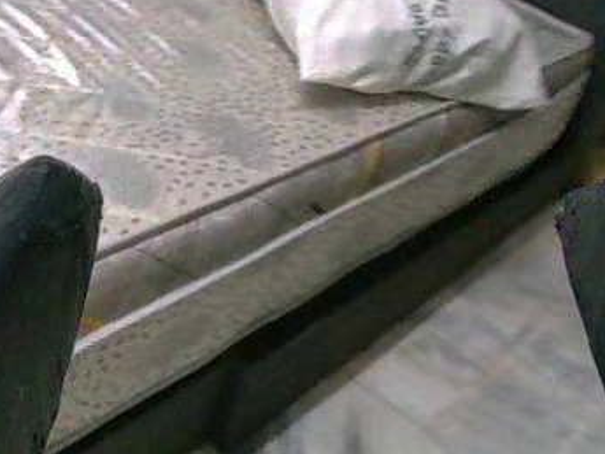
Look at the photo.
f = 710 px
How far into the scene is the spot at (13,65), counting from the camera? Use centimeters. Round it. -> 80 centimetres
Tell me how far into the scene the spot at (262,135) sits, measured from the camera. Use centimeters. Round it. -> 81 centimetres
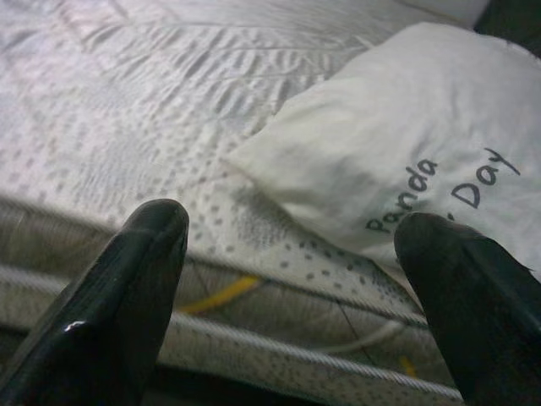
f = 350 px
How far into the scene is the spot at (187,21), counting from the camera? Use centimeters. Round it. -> 68 centimetres
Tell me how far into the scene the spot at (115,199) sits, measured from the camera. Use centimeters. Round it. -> 34 centimetres
